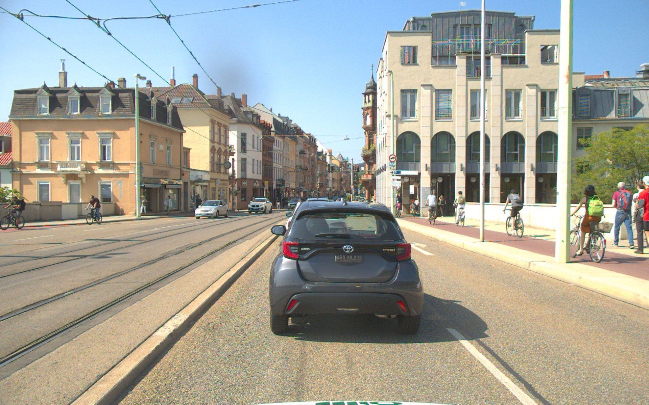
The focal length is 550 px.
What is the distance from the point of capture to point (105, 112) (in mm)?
47829

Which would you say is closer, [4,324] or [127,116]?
[4,324]

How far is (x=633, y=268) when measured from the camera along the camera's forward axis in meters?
10.9

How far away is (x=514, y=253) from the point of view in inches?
557

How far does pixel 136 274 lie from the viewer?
10569 millimetres

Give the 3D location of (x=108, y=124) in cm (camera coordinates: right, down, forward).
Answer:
(-1911, -615, 4711)

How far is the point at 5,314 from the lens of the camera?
6902 millimetres

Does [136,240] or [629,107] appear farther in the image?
[629,107]

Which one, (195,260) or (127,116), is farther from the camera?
(127,116)

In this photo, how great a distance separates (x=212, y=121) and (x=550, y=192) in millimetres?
39848

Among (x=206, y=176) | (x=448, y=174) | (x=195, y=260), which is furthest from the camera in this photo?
(x=206, y=176)

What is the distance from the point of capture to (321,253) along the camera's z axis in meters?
5.97

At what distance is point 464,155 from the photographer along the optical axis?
4487cm

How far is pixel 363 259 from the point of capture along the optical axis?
600 centimetres

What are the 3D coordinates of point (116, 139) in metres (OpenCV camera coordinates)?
(-18.43, -4.92, 47.08)

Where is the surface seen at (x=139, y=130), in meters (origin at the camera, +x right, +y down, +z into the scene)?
(-16.63, -5.71, 47.66)

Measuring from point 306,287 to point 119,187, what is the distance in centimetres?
4495

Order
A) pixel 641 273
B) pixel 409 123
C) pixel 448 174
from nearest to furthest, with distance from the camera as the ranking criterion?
pixel 641 273 → pixel 409 123 → pixel 448 174

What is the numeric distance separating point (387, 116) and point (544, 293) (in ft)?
120

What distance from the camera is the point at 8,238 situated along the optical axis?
2231 centimetres

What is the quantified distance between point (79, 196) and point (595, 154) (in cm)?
4091

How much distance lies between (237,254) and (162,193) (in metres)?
41.6

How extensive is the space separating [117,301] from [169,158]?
161 ft
